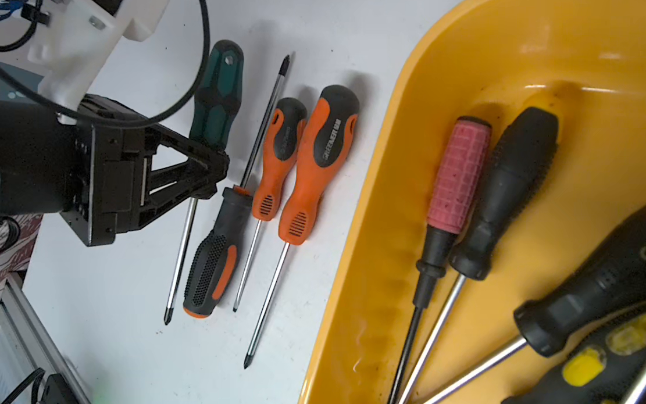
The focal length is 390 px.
1. need distance the green-and-black screwdriver located at (x=220, y=96) to the point at (x=543, y=225)
~21.2 cm
2. The yellow storage box located at (x=353, y=290) vs the green-and-black screwdriver located at (x=220, y=96): is the first one nearer the camera? True or false?
true
3. What's the distance between the point at (x=202, y=271) and the yellow storage box located at (x=353, y=290)?
~14.7 cm
4. Identify the one closer to the camera: the point at (x=543, y=225) or the point at (x=22, y=314).
the point at (x=543, y=225)
